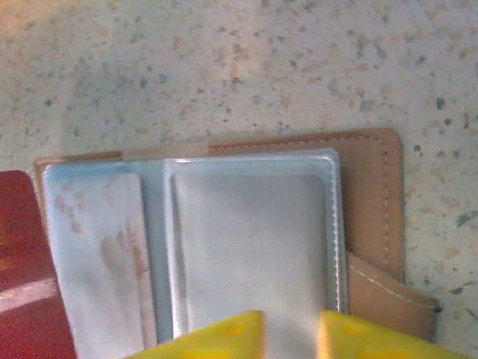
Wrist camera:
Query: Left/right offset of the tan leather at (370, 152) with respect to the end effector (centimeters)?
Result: Right by 2.0 centimeters.
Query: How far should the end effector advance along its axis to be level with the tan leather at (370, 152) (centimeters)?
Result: 2.3 centimeters.
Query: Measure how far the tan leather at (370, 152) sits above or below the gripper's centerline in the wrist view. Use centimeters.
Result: Up by 3.9 centimeters.
